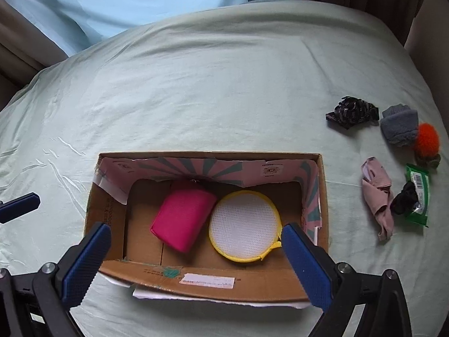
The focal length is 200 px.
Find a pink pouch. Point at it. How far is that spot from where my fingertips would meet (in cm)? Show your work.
Where the fingertips would meet: pixel (196, 222), depth ≈ 12.9 cm
Pink pouch: pixel (183, 219), depth ≈ 27.3 cm
Ahead = object depth - fingertip depth = 27.3 - 12.9 = 14.4 cm
Right of the fingertips ≈ -1.7 cm
Down from the fingertips ≈ 3.6 cm
Straight-line distance = √(ahead² + right² + down²) = √(14.4² + (-1.7)² + 3.6²) = 14.9 cm
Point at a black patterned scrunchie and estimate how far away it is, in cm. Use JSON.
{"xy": [353, 111], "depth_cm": 24.8}
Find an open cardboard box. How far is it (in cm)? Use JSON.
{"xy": [116, 206], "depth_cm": 30.9}
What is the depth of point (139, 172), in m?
0.316
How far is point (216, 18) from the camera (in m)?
0.418
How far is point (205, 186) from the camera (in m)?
0.313
